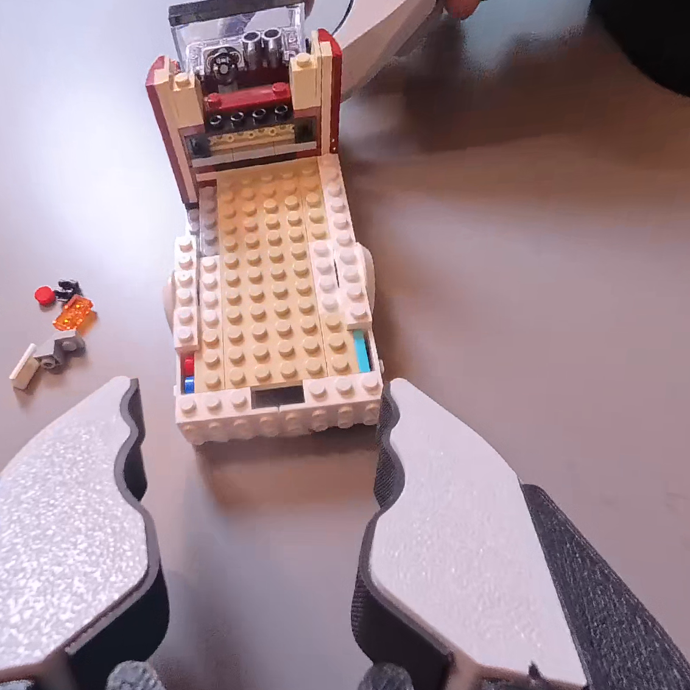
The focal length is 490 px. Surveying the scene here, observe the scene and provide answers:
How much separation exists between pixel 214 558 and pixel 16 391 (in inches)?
3.99

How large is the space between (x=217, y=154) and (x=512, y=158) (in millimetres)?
126

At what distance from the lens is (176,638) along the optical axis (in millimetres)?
125

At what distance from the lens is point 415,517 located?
83mm

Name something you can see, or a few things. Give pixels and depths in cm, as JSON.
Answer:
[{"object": "truck", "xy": [273, 286], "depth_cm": 17.0}]

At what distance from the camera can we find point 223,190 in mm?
195

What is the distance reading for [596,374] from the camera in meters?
0.179

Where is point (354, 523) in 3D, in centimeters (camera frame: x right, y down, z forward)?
(0.2, 5.5, 14.7)

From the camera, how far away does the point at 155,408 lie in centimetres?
16.6

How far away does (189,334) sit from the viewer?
156 mm

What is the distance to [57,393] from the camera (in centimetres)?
16.8

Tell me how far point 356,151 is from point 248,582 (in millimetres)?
192

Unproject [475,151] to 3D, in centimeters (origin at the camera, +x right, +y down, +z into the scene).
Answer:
(5.4, -8.1, 24.1)

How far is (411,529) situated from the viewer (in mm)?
80
